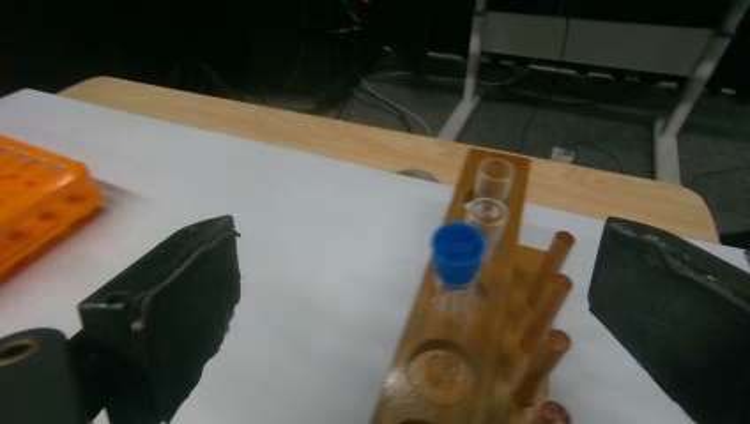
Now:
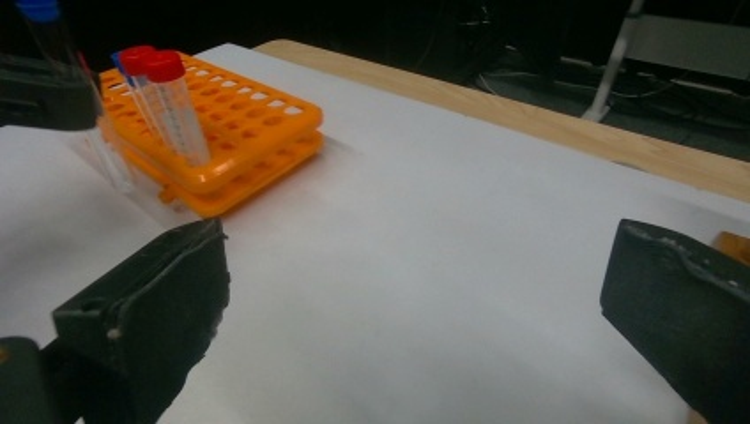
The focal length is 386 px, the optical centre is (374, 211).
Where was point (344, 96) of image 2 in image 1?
[146, 138]
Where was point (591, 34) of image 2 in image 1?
[455, 30]
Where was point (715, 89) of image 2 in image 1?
[562, 70]
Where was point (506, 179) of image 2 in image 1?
[291, 206]
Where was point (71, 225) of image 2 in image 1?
out of view
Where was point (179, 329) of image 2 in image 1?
on the gripper
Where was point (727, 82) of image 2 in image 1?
[570, 63]
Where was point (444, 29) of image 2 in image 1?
[313, 39]
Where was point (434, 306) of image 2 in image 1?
hidden
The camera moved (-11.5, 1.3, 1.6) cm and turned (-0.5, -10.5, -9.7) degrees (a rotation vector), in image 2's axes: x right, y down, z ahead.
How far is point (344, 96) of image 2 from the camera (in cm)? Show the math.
In image 1: (146, 138)
Lens distortion: small
Corrected for the turn = (146, 138) rotated by (0.5, 10.5, 9.7) degrees = (246, 112)
Shift in x = 246 - 344 = -98 px
Pixels from centre = 246 - 374 = -128 px
Depth = (focal length * move right - pixels from centre * move ahead) / shift = (386 * (-11.5) - (-128) * 1.6) / (-98) = (-4439 - (-204.8)) / (-98) = -4234.2 / (-98) = 43.2 cm
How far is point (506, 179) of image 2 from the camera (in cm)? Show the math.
In image 1: (291, 206)
Lens distortion: small
Corrected for the turn = (291, 206) rotated by (0.5, 10.5, 9.7) degrees = (365, 195)
Shift in x = 365 - 506 = -141 px
Pixels from centre = 365 - 374 = -9 px
Depth = (focal length * move right - pixels from centre * move ahead) / shift = (386 * (-11.5) - (-9) * 1.6) / (-141) = (-4439 - (-14.4)) / (-141) = -4424.6 / (-141) = 31.4 cm
